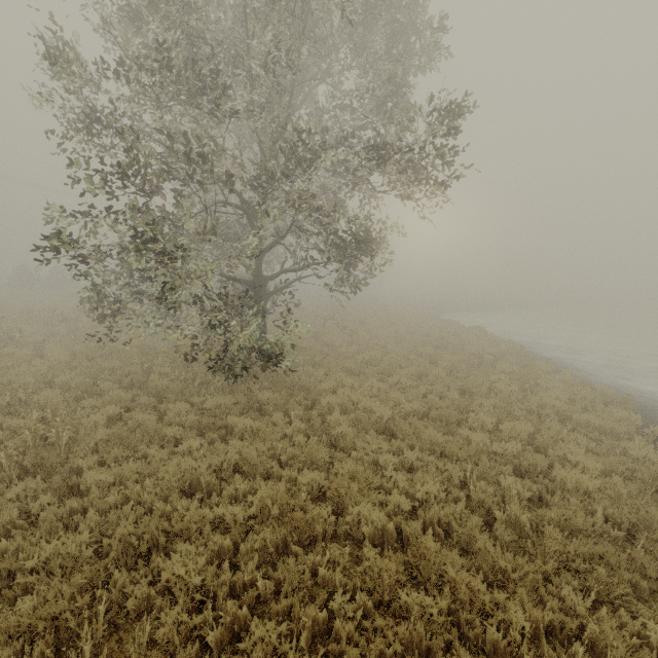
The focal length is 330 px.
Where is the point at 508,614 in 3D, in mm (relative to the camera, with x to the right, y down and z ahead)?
(2070, 3293, 3797)

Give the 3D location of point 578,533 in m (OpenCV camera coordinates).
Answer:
(3.91, 3.20, 5.16)

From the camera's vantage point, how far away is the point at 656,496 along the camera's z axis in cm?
659

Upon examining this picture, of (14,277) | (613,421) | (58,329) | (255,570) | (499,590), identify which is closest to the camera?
(499,590)

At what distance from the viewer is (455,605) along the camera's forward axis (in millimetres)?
3930

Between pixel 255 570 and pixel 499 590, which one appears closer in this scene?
pixel 499 590

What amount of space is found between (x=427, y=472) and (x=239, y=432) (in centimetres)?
419

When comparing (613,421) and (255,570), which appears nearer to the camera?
(255,570)

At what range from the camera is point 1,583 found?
4016 millimetres

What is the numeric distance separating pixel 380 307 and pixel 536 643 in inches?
1312

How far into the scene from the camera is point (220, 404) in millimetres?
9039

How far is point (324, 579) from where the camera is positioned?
435 centimetres

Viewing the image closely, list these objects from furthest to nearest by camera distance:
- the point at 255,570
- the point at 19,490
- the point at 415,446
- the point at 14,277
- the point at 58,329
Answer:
1. the point at 14,277
2. the point at 58,329
3. the point at 415,446
4. the point at 19,490
5. the point at 255,570

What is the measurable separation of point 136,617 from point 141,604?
0.13 metres

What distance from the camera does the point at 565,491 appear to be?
6.24 meters

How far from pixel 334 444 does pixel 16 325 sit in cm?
1780

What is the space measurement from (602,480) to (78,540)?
872 cm

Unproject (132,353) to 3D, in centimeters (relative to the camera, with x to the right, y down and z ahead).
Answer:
(-729, 90, 1219)

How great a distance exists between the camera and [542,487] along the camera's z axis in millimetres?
6344

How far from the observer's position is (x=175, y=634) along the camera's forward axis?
3.29 meters

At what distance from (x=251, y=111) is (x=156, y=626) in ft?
31.2
